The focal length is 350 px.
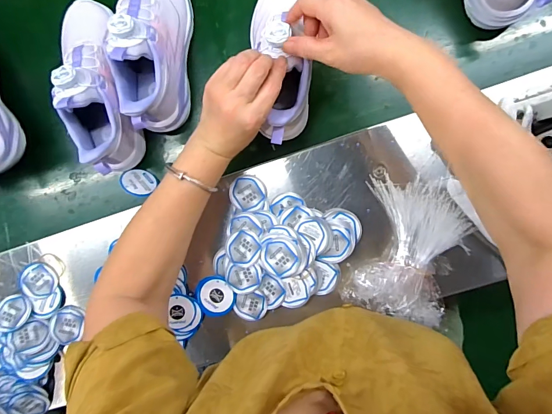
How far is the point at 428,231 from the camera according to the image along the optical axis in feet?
1.39

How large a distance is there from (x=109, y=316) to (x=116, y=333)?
3.6 centimetres

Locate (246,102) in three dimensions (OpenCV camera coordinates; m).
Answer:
(-0.029, -0.103, 0.343)

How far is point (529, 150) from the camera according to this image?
28.4 cm

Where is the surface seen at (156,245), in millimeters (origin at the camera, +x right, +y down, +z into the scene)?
(-125, 40, 365)

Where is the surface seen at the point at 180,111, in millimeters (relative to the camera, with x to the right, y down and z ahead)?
(-127, -127, 464)

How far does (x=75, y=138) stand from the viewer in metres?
0.42

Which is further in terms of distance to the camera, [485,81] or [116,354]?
[485,81]

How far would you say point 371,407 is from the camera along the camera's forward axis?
28.8 cm

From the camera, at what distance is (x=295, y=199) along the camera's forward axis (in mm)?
451

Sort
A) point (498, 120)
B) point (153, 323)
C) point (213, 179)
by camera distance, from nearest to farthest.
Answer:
point (498, 120) < point (153, 323) < point (213, 179)

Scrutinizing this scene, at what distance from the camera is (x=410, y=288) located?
1.392 feet

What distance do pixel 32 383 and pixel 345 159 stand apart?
1.674 ft

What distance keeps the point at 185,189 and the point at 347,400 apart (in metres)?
0.26

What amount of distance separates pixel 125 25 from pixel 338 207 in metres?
0.32

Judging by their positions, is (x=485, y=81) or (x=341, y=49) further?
(x=485, y=81)

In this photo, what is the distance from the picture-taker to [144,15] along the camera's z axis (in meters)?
0.40

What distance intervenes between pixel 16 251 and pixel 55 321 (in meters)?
0.11

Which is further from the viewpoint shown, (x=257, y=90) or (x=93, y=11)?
(x=93, y=11)

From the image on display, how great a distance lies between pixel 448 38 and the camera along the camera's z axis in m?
0.46

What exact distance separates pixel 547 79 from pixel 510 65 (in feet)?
0.15

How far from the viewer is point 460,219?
421 mm

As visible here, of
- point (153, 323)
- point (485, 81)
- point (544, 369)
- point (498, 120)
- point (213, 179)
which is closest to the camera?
point (544, 369)
